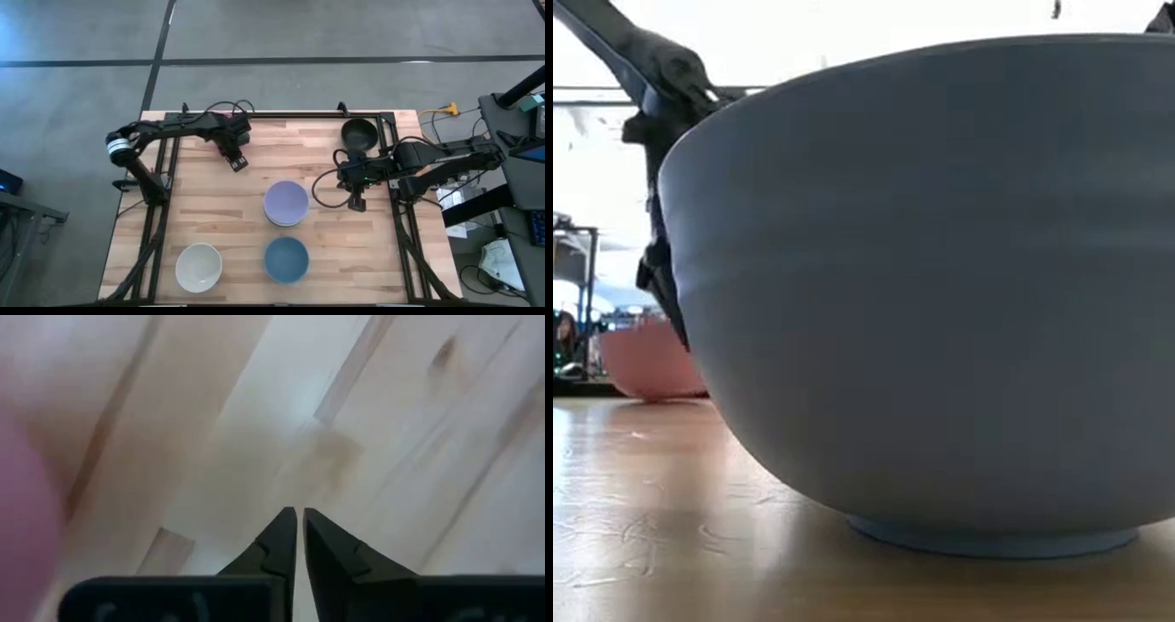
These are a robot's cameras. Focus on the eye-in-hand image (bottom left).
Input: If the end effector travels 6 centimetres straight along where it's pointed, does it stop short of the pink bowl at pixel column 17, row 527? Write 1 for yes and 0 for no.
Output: 0
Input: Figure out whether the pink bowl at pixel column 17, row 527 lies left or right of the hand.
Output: Left
